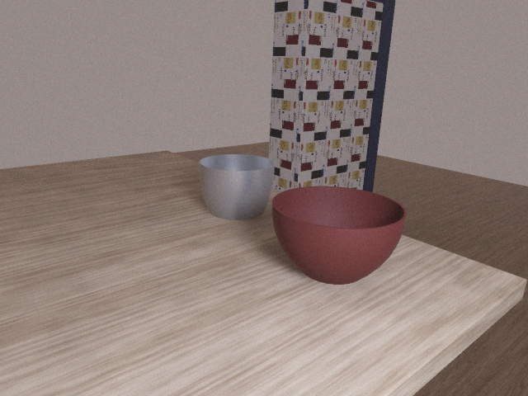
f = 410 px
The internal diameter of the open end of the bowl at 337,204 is 0.153 m.
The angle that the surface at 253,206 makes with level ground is 74°.
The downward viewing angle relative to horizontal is 18°.
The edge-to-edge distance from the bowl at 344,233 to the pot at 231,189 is 0.106 m.
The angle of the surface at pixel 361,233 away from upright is 0°.
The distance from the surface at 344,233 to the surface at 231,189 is 0.263 m.
